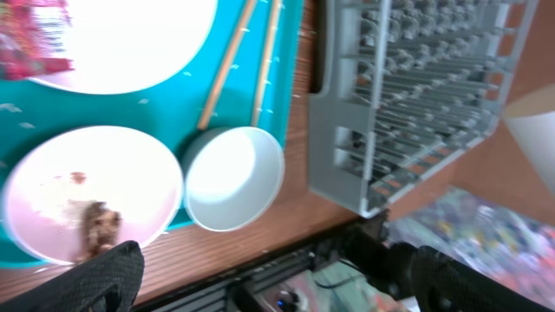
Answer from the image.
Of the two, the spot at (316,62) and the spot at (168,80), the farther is the spot at (316,62).
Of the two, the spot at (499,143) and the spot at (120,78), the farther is the spot at (499,143).
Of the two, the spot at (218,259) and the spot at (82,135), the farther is the spot at (218,259).
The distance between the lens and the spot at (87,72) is 22.1 centimetres.
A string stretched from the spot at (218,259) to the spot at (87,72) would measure 27.5 centimetres.
